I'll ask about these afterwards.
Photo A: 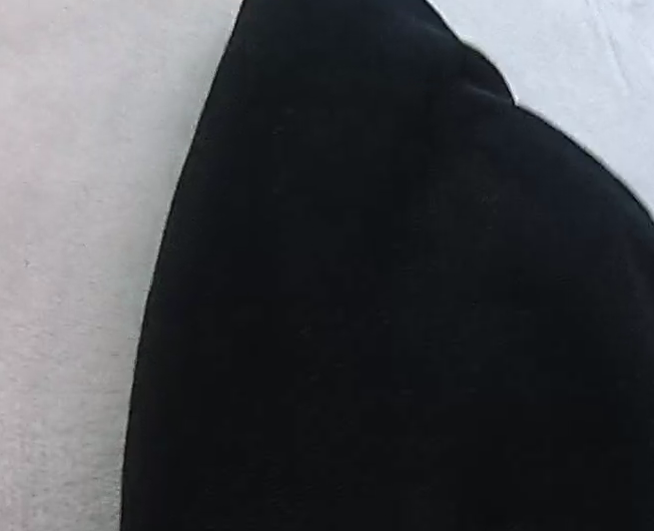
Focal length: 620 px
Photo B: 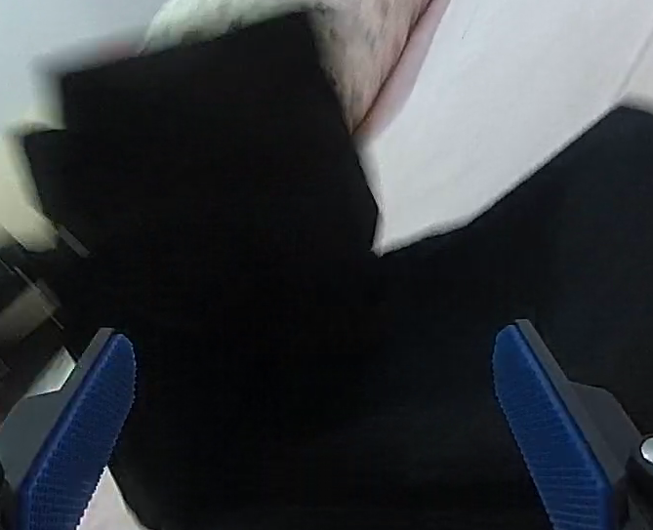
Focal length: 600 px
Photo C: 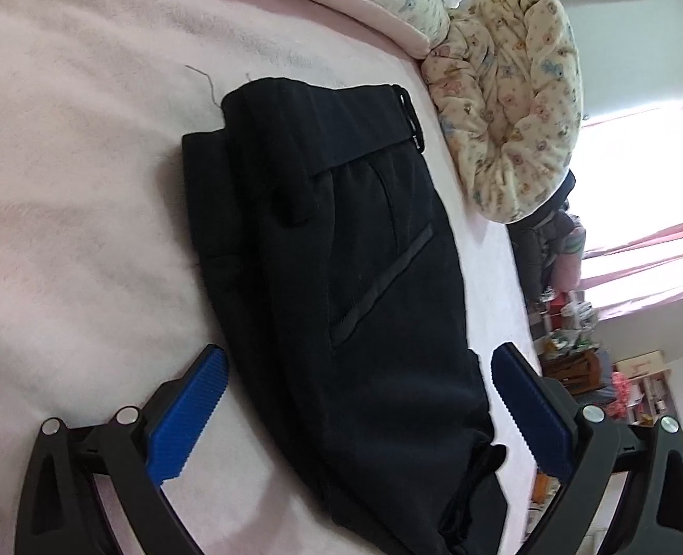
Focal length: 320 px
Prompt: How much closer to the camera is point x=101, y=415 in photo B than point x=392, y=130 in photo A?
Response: 2.2in

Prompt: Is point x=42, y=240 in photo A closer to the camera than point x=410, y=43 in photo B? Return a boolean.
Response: True

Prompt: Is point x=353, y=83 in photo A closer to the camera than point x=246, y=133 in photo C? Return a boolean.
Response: False

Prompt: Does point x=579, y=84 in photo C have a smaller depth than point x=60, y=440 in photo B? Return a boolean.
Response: False

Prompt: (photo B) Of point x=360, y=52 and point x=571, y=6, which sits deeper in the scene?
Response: Point x=360, y=52

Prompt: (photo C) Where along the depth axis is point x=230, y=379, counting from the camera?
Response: 4.6in

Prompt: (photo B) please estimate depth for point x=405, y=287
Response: 13.1in

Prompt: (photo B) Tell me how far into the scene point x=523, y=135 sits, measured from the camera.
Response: 17.0in

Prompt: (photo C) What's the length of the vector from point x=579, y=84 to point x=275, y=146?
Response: 27.0in

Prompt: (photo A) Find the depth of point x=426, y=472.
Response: 5.0in

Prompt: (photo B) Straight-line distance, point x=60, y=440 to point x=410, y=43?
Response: 40.2in

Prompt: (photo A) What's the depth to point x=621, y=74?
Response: 15.0in

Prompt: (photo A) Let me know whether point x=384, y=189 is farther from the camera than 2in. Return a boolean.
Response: True

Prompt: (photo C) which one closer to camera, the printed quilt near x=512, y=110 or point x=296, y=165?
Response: Point x=296, y=165

